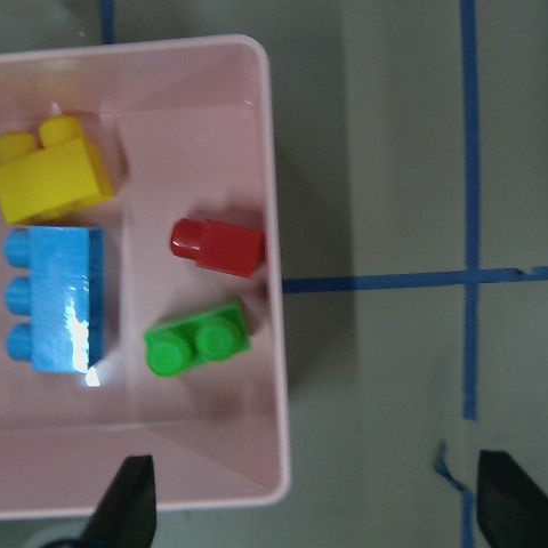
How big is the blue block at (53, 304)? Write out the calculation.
Physical size ≈ 9.3 cm
Endpoints: (53, 227), (53, 371)
Apparent size = 371 - 227 = 144 px
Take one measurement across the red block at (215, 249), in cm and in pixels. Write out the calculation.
Physical size ≈ 3.0 cm
Endpoints: (212, 269), (221, 223)
Apparent size = √((221 - 212)² + (269 - 223)²) = 47 px
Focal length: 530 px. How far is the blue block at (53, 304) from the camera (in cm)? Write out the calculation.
Depth = focal length × physical size / apparent size = 530 × 9.3 / 144 = 34.2 cm
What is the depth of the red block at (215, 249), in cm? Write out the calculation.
Depth = focal length × physical size / apparent size = 530 × 3.0 / 47 = 33.8 cm
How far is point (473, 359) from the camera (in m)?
0.377
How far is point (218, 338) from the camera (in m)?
0.325
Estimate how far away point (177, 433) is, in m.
0.371
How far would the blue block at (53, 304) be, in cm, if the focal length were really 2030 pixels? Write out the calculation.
Depth = focal length × physical size / apparent size = 2030 × 9.3 / 144 = 131.1 cm
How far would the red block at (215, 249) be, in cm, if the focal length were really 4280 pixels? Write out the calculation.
Depth = focal length × physical size / apparent size = 4280 × 3.0 / 47 = 273.2 cm
